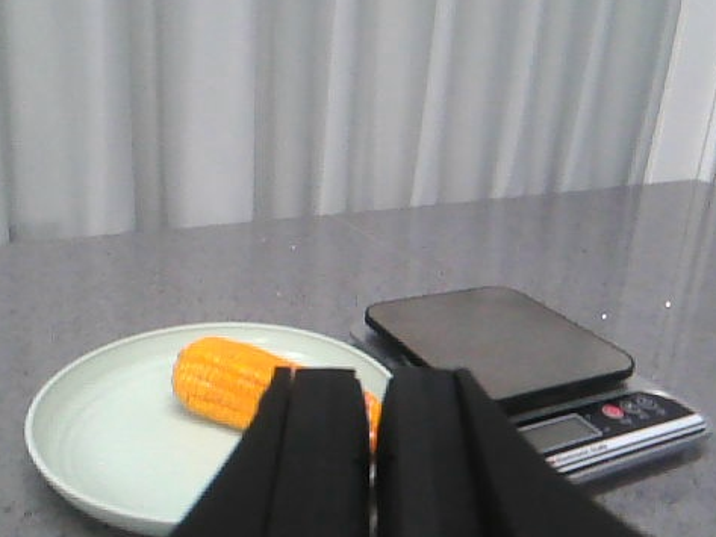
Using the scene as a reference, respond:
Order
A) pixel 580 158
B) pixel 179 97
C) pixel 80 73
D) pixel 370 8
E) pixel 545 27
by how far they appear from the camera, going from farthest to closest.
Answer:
1. pixel 580 158
2. pixel 545 27
3. pixel 370 8
4. pixel 179 97
5. pixel 80 73

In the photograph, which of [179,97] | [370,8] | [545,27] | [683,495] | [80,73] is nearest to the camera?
[683,495]

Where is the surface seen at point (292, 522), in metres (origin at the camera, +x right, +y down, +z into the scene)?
(-0.007, 0.027, 0.080)

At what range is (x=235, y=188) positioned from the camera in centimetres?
79.5

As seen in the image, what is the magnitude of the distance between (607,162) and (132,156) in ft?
2.264

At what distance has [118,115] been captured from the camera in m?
0.710

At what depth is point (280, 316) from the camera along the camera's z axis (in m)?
0.585

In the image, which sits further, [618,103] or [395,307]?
[618,103]

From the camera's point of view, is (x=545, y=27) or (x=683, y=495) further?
(x=545, y=27)

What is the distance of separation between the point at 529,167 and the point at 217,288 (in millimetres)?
540

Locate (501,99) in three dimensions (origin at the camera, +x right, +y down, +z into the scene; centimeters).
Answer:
(18.5, -21.8, 94.7)

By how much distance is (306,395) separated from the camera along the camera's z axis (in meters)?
0.107

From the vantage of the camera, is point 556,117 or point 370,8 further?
point 556,117

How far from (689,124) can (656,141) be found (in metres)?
0.068

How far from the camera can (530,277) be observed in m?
0.703

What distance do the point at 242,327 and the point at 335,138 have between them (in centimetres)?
38.5

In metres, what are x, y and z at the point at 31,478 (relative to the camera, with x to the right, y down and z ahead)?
(-0.164, 0.105, 0.382)

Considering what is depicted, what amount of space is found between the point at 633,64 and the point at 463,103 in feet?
1.006

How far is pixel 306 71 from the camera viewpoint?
2.648 feet

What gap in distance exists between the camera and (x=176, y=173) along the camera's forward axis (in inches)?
30.21

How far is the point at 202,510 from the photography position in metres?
0.079

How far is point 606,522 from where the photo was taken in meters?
0.074

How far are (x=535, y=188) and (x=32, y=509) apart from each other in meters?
0.812
